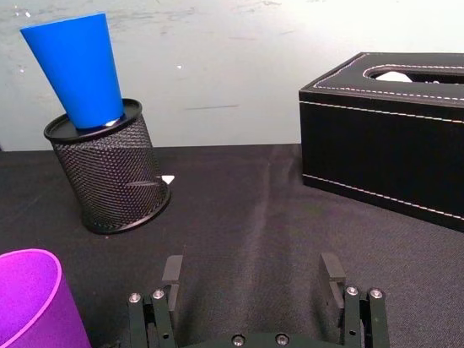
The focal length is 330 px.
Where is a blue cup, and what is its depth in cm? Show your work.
Pixel: (71, 48)
Endpoints: (62, 20), (83, 128)
Apparent size = sqrt((83 - 62)**2 + (128 - 20)**2) = 110 px
Real size ~ 8.4 cm
Depth = focal length * real size / apparent size = 330 * 8.4 / 110 = 25.2 cm
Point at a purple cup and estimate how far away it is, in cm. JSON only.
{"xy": [18, 314], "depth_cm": 18.0}
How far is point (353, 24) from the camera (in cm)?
54.7
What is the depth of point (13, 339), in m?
0.123
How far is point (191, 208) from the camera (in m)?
0.314
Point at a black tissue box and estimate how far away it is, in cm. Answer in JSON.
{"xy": [408, 149], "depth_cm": 23.3}
